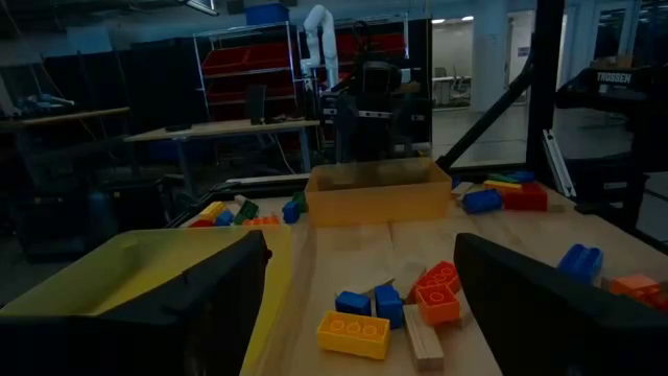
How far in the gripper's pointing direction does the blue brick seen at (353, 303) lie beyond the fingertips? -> around 18.7cm
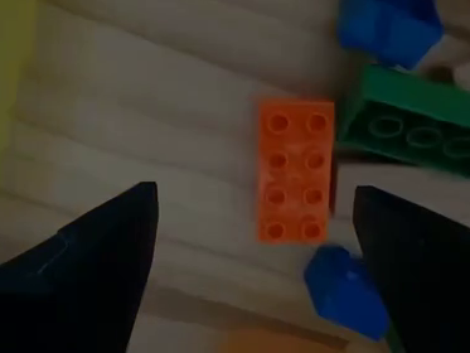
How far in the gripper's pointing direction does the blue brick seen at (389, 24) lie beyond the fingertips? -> around 6.2cm
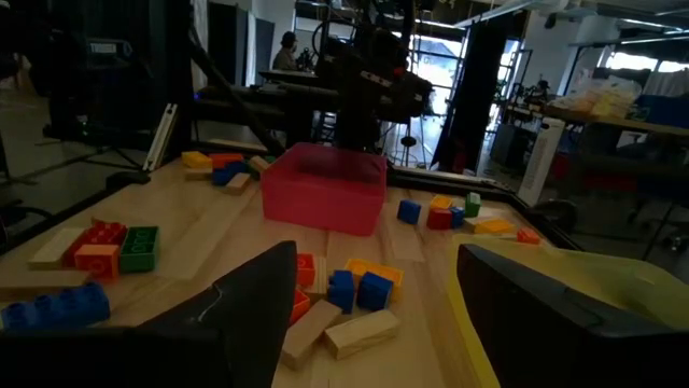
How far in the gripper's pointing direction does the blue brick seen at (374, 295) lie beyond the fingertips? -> around 19.8cm
